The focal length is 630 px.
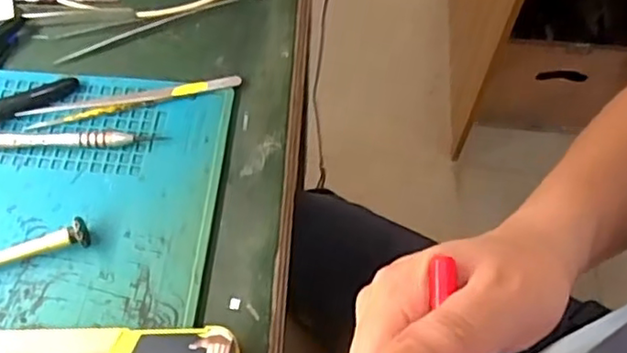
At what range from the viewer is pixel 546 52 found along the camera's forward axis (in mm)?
1118

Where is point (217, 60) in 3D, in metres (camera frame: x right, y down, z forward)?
(-0.063, -0.077, 0.414)

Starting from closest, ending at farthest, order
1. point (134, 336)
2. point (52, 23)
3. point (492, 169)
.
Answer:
point (134, 336)
point (52, 23)
point (492, 169)

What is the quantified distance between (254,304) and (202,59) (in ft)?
0.569

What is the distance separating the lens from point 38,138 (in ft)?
1.206

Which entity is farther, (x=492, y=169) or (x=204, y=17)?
(x=492, y=169)

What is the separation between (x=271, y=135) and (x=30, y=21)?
19.0cm

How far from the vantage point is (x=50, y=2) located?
0.427 meters

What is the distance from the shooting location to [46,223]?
0.350m

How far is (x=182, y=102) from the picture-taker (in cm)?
39.0

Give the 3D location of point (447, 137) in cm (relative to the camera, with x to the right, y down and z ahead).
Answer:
(27.1, -8.0, 129.5)

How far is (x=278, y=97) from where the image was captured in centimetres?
39.7

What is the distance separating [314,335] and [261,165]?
71.0cm

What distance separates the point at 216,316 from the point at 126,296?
0.161 ft

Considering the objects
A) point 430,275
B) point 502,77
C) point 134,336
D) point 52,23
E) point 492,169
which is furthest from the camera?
point 492,169

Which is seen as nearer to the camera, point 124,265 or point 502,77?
point 124,265

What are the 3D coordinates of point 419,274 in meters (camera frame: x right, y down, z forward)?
(0.041, 0.038, 0.247)

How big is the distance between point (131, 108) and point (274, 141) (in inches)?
3.66

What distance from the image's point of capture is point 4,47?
0.411m

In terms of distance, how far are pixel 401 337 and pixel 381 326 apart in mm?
25

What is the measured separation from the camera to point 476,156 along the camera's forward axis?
1291 millimetres

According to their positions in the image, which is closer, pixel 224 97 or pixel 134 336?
pixel 134 336

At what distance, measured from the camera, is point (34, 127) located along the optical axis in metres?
0.378
